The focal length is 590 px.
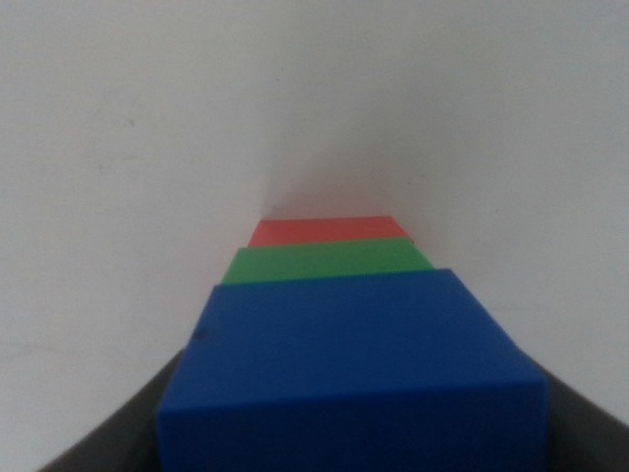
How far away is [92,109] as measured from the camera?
0.669ft

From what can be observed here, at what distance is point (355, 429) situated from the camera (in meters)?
0.091

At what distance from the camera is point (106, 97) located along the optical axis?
20.4cm

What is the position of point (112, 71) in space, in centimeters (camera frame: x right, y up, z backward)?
(-6.8, 5.5, -20.2)

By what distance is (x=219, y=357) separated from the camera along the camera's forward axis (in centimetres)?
10.5

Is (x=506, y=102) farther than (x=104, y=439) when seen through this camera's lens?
Yes

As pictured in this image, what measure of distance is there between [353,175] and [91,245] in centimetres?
9.5

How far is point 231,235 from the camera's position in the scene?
0.696 feet

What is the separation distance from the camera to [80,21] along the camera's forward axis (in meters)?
0.200

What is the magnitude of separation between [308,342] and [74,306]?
136mm

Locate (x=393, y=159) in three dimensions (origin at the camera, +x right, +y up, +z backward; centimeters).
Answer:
(2.8, 2.7, -20.8)

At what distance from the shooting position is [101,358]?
0.218m

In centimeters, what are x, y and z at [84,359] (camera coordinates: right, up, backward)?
(-8.3, -4.5, -21.8)

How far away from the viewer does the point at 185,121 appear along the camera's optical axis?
0.674ft

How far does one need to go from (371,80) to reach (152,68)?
2.91 inches

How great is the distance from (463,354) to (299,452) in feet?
0.110

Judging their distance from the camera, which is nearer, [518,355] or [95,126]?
[518,355]

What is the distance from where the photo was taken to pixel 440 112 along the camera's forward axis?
0.206m

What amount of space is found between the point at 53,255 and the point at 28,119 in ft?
0.152

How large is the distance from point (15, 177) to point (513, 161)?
0.566ft
